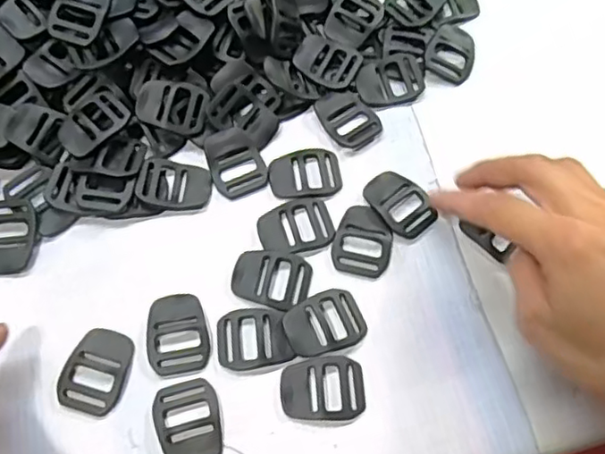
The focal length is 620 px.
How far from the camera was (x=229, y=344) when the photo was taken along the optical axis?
0.299m

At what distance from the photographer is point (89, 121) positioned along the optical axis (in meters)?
0.335

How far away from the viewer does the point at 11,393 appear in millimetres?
288

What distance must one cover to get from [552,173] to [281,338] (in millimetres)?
145

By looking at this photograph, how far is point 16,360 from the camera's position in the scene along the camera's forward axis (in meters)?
0.295

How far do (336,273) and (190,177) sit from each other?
9.5 centimetres

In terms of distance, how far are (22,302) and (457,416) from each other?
0.711 ft

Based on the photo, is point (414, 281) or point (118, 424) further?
point (414, 281)

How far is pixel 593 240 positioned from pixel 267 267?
0.149 m

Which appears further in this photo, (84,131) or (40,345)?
(84,131)

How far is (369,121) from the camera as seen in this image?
1.161 feet

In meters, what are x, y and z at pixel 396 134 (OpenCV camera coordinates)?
(0.053, -0.052, 0.352)

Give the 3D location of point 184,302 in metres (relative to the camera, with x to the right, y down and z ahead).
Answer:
(-0.059, 0.037, 0.308)

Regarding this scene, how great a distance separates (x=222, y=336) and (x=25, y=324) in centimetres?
9.6

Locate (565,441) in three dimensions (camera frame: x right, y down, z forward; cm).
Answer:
(11.9, 9.7, 28.2)

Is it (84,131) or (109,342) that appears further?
(84,131)

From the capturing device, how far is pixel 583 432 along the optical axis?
0.282 metres

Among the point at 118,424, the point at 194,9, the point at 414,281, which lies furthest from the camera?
the point at 194,9

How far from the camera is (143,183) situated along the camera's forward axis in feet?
1.077

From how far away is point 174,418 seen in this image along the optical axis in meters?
0.283

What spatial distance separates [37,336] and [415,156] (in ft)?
0.715

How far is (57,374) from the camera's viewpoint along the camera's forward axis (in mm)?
290

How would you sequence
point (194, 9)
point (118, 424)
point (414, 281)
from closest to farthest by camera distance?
1. point (118, 424)
2. point (414, 281)
3. point (194, 9)
